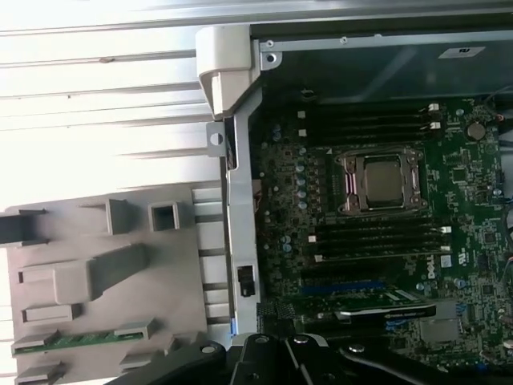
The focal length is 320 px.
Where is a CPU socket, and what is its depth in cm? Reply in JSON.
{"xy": [381, 176], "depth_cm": 35.3}
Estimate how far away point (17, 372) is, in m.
0.361
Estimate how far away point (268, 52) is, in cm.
21.1
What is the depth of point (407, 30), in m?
0.214
